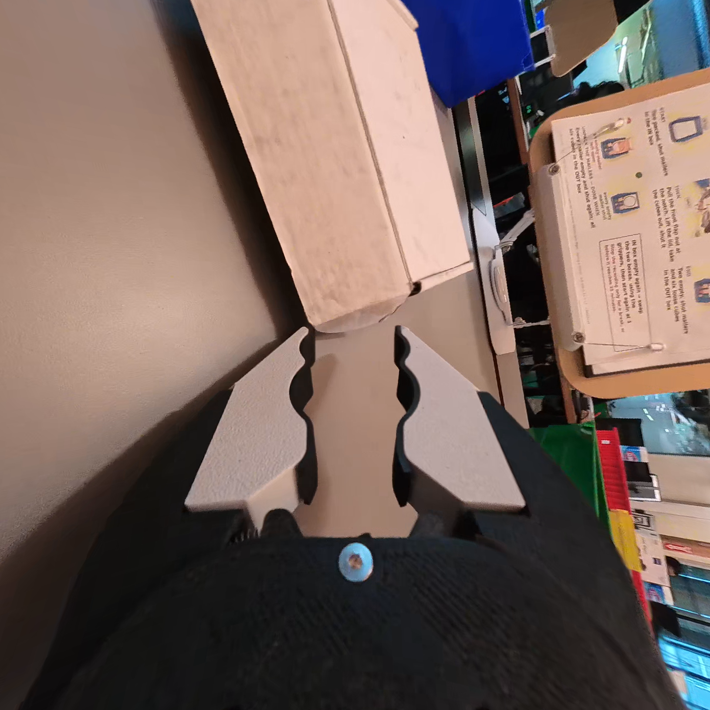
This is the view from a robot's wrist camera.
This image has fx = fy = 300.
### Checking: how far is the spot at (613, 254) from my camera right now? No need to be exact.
The estimated depth of the spot at (613, 254) from the camera is 34 cm.

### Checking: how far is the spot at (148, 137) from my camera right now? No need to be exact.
The estimated depth of the spot at (148, 137) from the camera is 11 cm.

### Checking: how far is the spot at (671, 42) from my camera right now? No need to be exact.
The estimated depth of the spot at (671, 42) from the camera is 455 cm.

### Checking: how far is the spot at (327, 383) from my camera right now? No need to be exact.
The estimated depth of the spot at (327, 383) from the camera is 16 cm.

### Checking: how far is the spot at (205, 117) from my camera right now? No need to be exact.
The estimated depth of the spot at (205, 117) from the camera is 13 cm.

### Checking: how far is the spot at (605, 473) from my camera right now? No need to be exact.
The estimated depth of the spot at (605, 473) from the camera is 145 cm.

